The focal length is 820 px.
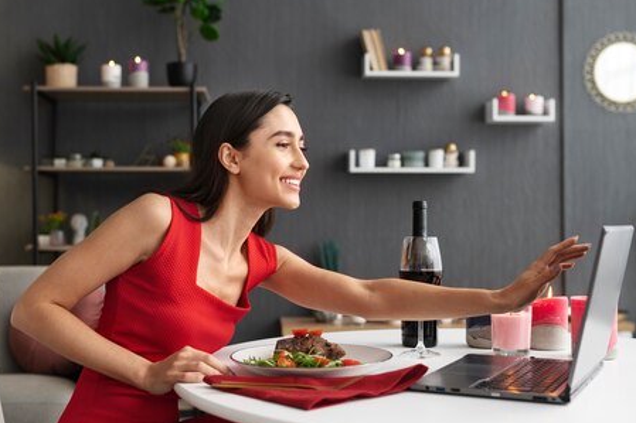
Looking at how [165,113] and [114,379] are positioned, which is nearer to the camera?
[114,379]

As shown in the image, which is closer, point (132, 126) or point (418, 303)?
point (418, 303)

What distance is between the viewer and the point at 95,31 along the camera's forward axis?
4.56m

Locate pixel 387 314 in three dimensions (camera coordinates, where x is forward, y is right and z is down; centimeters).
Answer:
(163, 14, 20)

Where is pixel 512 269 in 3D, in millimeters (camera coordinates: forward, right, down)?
(4687, 1099, 330)

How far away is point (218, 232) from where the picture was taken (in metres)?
1.55

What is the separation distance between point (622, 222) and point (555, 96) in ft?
2.67

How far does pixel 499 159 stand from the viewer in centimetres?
469

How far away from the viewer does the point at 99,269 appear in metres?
1.38

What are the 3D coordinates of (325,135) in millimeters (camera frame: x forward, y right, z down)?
(4626, 39, -428)

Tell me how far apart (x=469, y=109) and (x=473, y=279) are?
96 cm

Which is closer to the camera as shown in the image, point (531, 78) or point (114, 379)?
point (114, 379)

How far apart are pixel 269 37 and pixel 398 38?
726 millimetres

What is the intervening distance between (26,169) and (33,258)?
1.71ft

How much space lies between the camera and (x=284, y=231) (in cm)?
461

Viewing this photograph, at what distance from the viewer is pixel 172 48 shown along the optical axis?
458cm

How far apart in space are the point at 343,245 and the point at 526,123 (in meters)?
1.24

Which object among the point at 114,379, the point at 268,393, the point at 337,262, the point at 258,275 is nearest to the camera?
the point at 268,393

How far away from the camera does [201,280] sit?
1.51m

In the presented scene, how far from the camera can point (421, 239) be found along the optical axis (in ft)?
5.24

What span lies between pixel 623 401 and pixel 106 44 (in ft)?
13.1

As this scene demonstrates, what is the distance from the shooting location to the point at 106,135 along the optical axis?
4545 mm

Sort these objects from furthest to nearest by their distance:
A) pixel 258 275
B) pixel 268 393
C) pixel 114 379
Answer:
pixel 258 275 → pixel 114 379 → pixel 268 393
